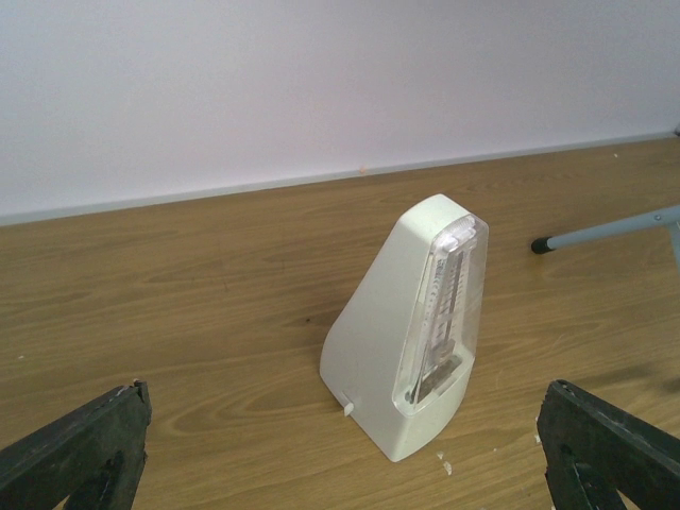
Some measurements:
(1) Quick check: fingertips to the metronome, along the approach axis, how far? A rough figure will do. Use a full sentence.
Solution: In the gripper's forward direction, the gap from the tips to the metronome measures 14 cm.
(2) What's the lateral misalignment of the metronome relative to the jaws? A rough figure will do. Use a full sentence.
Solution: Taken left-right from the claw, the metronome is located 4 cm to the right.
